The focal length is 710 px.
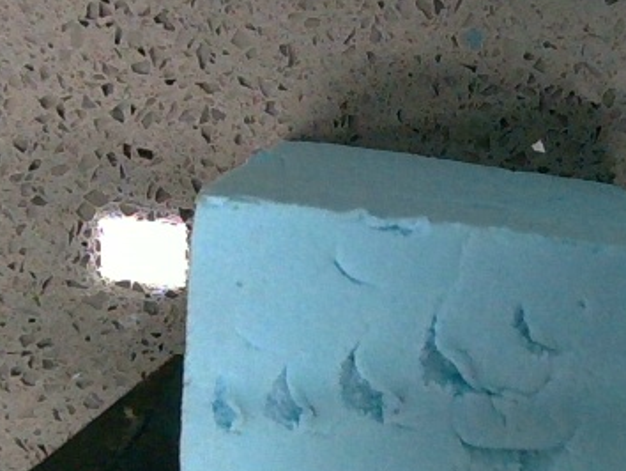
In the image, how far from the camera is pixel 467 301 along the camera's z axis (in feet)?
0.205

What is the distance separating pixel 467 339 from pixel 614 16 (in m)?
0.072

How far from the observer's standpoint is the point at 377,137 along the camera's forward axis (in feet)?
0.383

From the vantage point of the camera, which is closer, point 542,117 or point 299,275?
point 299,275

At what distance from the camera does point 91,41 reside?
4.69 inches

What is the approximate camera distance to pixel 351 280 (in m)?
0.063

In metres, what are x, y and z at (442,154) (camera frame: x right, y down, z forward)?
(0.022, -0.013, 0.116)

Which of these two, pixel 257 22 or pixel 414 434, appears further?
pixel 257 22

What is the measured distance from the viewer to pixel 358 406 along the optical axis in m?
0.066

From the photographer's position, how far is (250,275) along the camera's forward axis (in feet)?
0.211

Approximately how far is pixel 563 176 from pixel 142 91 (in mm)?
72

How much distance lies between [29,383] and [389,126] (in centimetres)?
7.9

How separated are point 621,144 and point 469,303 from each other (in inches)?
2.57

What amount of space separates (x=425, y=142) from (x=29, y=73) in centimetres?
6.7

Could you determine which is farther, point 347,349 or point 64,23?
point 64,23

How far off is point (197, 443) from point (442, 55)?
7.4 cm

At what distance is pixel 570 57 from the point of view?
110 millimetres

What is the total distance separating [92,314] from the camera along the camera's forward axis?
128mm

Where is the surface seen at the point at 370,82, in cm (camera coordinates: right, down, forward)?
(1.0, -2.5, 11.5)

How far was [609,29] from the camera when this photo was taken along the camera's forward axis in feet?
0.357

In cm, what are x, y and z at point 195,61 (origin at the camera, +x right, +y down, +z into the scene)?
(-1.9, -2.9, 11.8)
